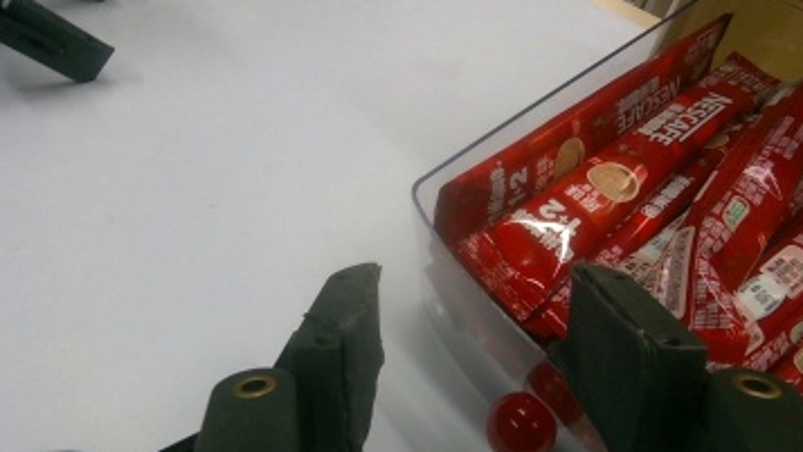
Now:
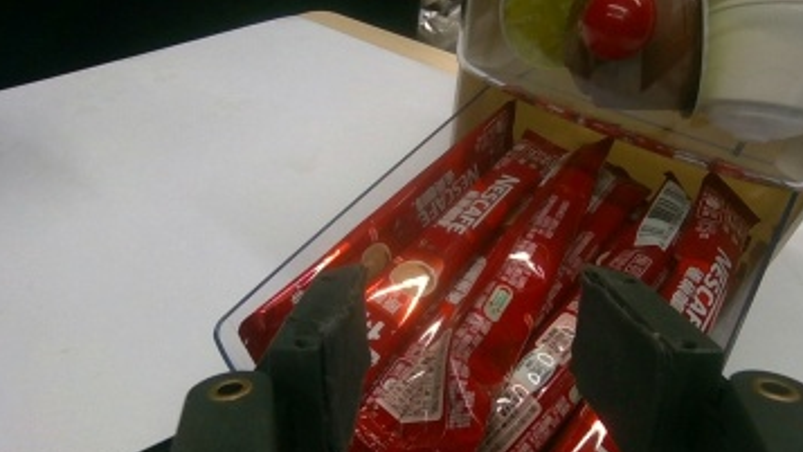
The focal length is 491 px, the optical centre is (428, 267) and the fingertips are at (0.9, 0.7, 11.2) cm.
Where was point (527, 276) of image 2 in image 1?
[762, 194]
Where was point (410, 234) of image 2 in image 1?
[607, 137]
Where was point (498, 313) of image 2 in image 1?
[734, 224]
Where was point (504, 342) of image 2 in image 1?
[737, 257]
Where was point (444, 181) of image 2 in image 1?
[648, 87]
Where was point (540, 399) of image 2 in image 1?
[764, 328]
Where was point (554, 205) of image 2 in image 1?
[791, 127]
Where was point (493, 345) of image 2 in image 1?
[726, 257]
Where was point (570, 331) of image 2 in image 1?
[798, 265]
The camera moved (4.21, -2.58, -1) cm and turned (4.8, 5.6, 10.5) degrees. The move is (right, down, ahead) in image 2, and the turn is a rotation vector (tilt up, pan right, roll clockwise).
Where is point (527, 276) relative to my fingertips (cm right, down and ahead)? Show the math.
Match in image 1: (762, 194)
Lens distortion: small
With the camera's turn undone = (762, 194) rotated by (-4.8, -5.6, -10.5) degrees = (679, 187)
Disparity in x = 679 − 527 = 152 px
Pixels from centre = 679 − 428 = 251 px
Depth = (focal length × move right − pixels from centre × move ahead) ÷ disparity = (491 × 4.21 − 251 × (-1)) ÷ 152 = (2067.11 − (-251)) ÷ 152 = 2318.11 ÷ 152 = 15.3 cm
Right of the camera = (x − centre x) × depth ÷ focal length = (527 − 428) × 15.3 ÷ 491 = 3.1 cm
Down from the camera = (y − centre y) × depth ÷ focal length = (276 − 267) × 15.3 ÷ 491 = 0.3 cm
Offset = (right, down, depth) − fingertips = (3.1, 0.3, 15.3) − (0.9, 0.7, 11.2) = (2.2, -0.4, 4.1) cm
Would closing now pinch that exact spot? no
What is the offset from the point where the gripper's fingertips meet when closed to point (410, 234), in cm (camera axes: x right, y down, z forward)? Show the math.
Match in image 1: (607, 137)
Lens distortion: small
With the camera's turn undone = (607, 137) rotated by (-4.8, -5.6, -10.5) degrees = (530, 158)
Disparity in x = 530 − 410 = 120 px
Pixels from centre = 530 − 428 = 102 px
Depth = (focal length × move right − pixels from centre × move ahead) ÷ disparity = (491 × 4.21 − 102 × (-1)) ÷ 120 = (2067.11 − (-102)) ÷ 120 = 2169.11 ÷ 120 = 18.1 cm
Right of the camera = (x − centre x) × depth ÷ focal length = (410 − 428) × 18.1 ÷ 491 = -0.7 cm
Down from the camera = (y − centre y) × depth ÷ focal length = (234 − 267) × 18.1 ÷ 491 = -1.2 cm
Offset = (right, down, depth) − fingertips = (-0.7, -1.2, 18.1) − (0.9, 0.7, 11.2) = (-1.6, -1.9, 6.9) cm
Would closing now pinch that exact spot? no
